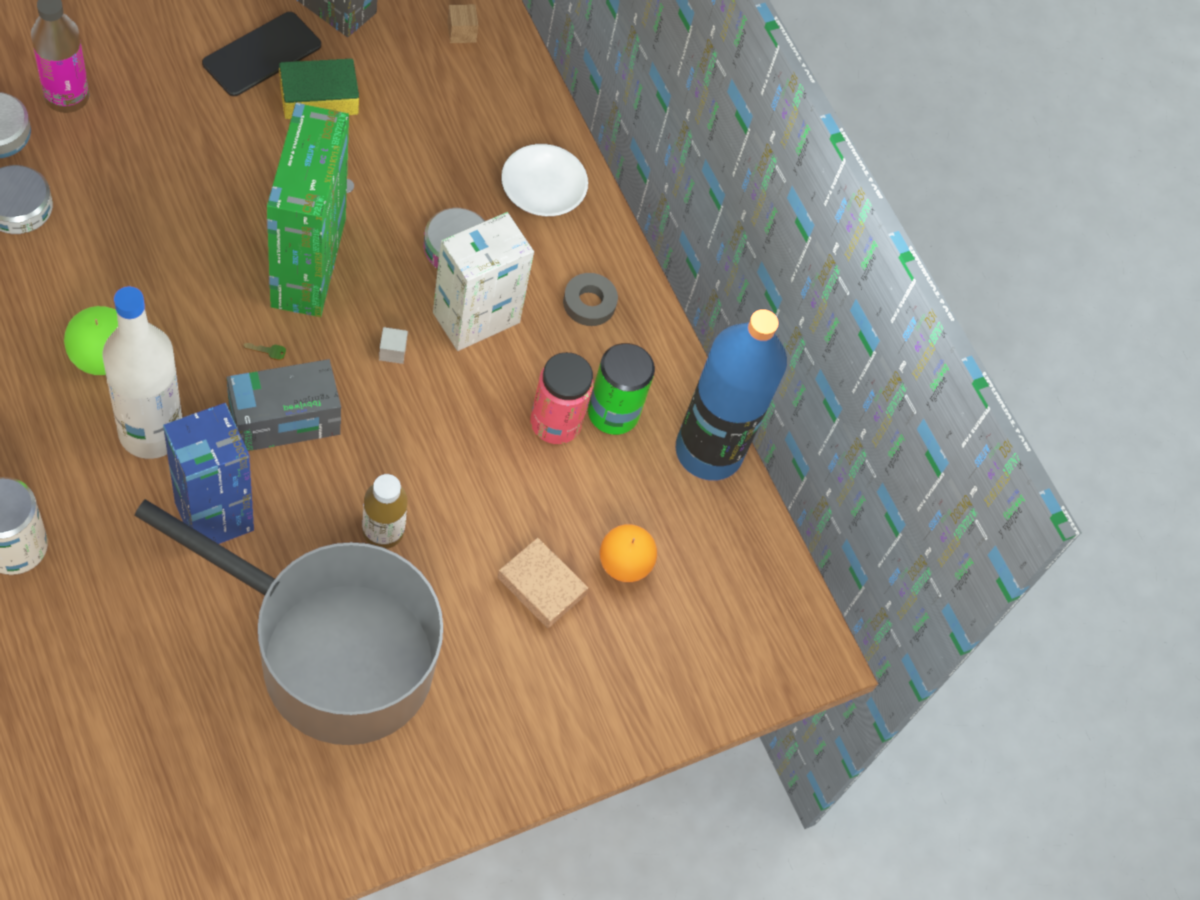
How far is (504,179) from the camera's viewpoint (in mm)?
2393

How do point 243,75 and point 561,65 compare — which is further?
point 561,65

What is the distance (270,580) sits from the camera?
78.72 inches

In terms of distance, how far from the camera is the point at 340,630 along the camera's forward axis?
2.10 metres

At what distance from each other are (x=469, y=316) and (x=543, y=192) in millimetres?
271

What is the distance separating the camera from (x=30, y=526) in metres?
2.01

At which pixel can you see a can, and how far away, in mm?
[620, 388], 2166 mm

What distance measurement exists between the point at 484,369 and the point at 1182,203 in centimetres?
183.1

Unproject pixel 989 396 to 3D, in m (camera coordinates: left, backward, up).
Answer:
(-0.414, -1.944, 0.057)

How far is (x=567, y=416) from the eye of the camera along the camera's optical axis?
7.167 feet

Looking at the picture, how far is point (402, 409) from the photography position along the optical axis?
7.370ft

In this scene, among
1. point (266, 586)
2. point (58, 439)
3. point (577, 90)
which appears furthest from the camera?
point (577, 90)

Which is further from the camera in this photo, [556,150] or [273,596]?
[556,150]

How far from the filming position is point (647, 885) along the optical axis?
110.05 inches

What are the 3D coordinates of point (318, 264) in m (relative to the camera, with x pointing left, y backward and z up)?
(0.336, -2.180, 0.221)

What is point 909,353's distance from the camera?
2.06 m

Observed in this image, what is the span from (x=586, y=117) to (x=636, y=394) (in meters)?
0.74

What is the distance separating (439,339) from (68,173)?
523mm
